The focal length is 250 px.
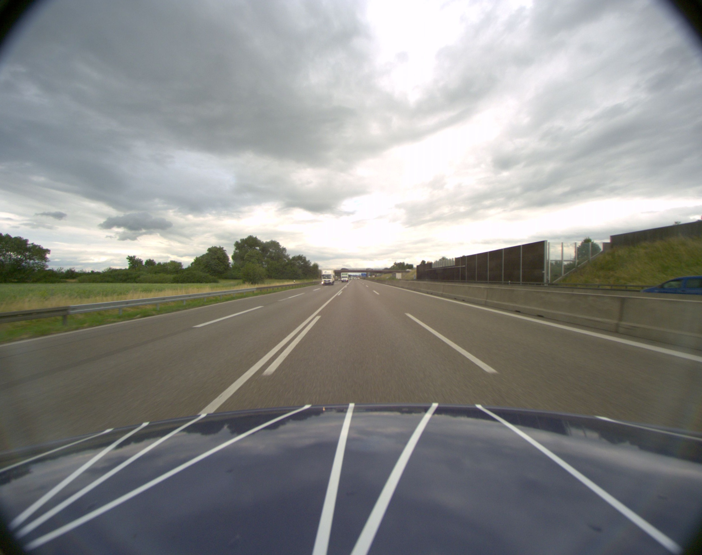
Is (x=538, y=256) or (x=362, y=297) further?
(x=538, y=256)

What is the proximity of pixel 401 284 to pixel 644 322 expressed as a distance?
29.6 m

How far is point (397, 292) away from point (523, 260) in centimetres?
2808

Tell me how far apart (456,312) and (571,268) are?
39.5m

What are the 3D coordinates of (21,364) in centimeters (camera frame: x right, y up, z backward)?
(-703, -178, -523)

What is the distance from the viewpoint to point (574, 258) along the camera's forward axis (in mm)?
38615

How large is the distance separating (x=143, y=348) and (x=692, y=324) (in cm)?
1196

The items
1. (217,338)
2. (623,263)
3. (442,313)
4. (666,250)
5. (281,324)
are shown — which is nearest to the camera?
(217,338)

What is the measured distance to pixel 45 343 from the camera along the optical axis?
6.93 m

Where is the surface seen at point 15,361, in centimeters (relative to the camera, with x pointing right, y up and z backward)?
(-744, -180, -545)

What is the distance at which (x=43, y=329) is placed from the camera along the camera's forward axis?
365 inches

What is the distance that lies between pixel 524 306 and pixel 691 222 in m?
38.2

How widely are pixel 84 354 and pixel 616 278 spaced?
45.4 m

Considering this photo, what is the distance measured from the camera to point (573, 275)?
35972 mm

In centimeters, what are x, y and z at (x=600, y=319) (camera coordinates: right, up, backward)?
(652, -103, -647)

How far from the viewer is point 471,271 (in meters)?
58.0

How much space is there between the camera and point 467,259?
5986cm

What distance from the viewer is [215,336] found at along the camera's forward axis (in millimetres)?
7493

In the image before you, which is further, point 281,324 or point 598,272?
point 598,272

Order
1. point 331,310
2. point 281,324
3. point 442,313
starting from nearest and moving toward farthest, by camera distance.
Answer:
1. point 281,324
2. point 442,313
3. point 331,310

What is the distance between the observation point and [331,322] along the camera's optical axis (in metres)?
9.04

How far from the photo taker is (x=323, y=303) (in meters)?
16.1

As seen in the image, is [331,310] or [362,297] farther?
[362,297]
